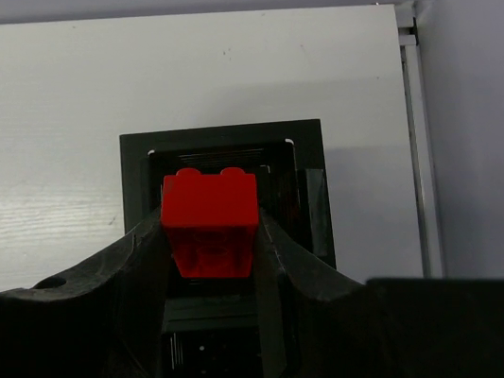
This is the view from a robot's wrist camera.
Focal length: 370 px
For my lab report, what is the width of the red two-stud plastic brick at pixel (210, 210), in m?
Approximately 0.032 metres.
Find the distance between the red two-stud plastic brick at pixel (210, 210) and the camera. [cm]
12.5 centimetres from the camera.
